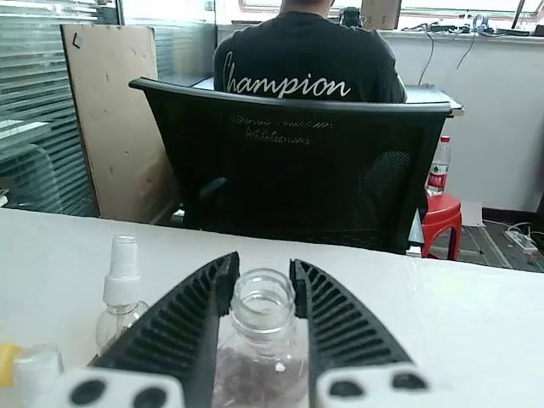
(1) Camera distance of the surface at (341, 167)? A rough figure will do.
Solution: Roughly 23 inches.
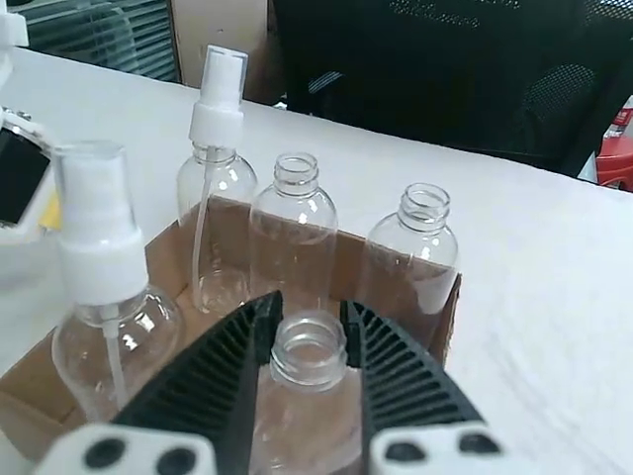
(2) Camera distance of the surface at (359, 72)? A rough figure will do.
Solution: Roughly 22 inches.
